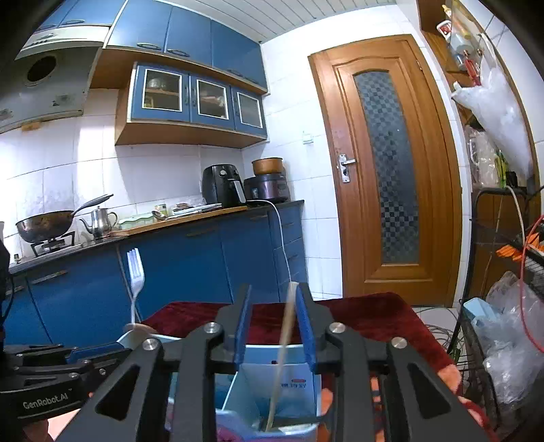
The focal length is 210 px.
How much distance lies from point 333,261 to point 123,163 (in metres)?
1.553

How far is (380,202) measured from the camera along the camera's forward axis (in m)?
1.140

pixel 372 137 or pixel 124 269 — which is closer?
pixel 124 269

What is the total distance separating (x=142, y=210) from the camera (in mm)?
1060

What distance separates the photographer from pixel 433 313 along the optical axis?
0.982 meters

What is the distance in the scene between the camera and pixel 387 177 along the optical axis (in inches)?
42.81

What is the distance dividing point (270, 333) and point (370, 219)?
1.082m

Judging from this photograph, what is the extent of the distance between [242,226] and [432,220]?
112.0 cm

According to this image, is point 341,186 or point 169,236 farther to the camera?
point 341,186

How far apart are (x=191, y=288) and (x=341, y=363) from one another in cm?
83.9

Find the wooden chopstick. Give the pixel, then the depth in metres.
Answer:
(284, 350), 0.141 metres

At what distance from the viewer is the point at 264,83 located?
4.513ft

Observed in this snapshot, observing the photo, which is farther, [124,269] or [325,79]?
[325,79]

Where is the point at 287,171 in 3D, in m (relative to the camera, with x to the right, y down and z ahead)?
(0.113, -0.489, 1.532)

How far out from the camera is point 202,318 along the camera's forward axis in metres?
0.404

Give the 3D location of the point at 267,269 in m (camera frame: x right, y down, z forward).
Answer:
(-0.033, 0.198, 1.208)

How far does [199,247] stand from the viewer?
2.745 feet

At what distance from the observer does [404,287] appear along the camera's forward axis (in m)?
1.146
